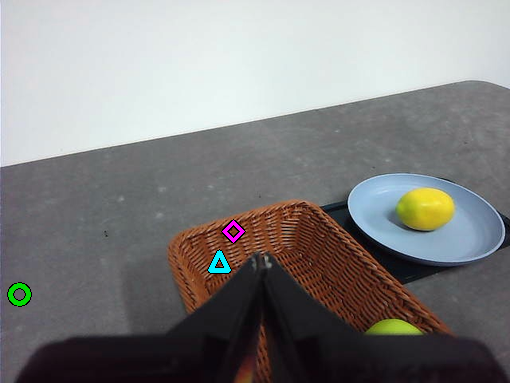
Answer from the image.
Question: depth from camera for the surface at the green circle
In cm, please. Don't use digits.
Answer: Forty-three centimetres

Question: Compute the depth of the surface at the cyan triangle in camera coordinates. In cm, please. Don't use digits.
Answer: Forty-four centimetres

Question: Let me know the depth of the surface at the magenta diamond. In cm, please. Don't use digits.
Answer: Forty-four centimetres

